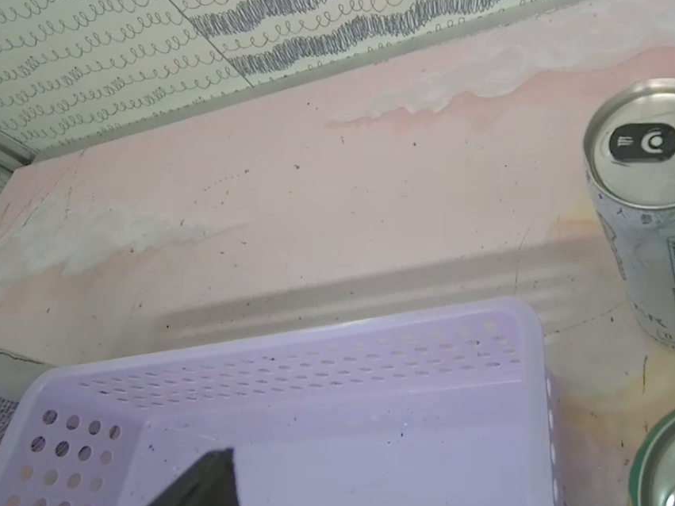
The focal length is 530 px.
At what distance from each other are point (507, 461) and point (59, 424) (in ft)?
0.950

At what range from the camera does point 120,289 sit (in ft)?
1.878

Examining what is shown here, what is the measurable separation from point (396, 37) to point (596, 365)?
38.0cm

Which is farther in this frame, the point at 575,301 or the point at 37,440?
the point at 37,440

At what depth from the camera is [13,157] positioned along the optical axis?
33.78 inches

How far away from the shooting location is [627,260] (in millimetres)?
199

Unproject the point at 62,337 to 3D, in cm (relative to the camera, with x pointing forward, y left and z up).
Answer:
(58.5, 23.6, -6.4)

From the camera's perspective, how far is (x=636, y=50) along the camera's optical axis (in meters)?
0.354

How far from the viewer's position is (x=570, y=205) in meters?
0.336

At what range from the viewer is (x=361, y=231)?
0.435 m

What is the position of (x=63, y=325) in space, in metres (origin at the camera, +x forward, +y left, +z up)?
(0.595, 0.240, -0.055)

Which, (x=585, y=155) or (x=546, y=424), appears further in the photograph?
(x=546, y=424)

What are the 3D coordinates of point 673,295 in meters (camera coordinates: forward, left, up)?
(0.202, -0.141, -0.018)

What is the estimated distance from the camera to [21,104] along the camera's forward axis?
0.778 m

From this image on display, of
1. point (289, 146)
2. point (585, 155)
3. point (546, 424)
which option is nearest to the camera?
point (585, 155)

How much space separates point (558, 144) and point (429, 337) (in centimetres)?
17.9

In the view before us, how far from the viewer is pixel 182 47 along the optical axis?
2.055ft

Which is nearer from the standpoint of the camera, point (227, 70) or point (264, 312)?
point (264, 312)

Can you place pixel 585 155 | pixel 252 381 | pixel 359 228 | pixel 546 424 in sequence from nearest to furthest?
1. pixel 585 155
2. pixel 546 424
3. pixel 252 381
4. pixel 359 228

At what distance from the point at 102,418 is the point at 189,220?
0.607 ft

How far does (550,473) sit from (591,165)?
111 millimetres

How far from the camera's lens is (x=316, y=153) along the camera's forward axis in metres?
0.510

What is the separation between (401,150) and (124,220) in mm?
320
